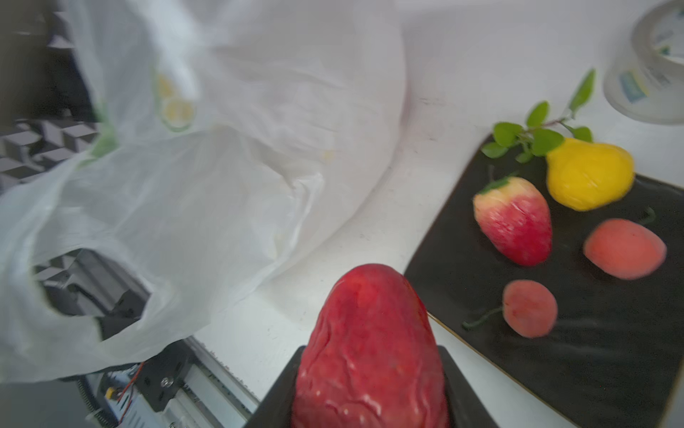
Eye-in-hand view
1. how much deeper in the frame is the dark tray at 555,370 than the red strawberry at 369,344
Roughly 12.0 cm farther from the camera.
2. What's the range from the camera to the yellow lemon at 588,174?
I'd say 19.2 cm.
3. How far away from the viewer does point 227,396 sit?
27.2 cm from the camera.
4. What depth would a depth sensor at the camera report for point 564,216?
The depth is 22.2 cm.
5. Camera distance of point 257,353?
I'd estimate 28.0 cm.
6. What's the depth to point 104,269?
Close to 42.1 cm.
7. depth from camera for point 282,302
Estimated at 29.3 cm.
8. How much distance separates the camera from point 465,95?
The depth is 31.5 cm.
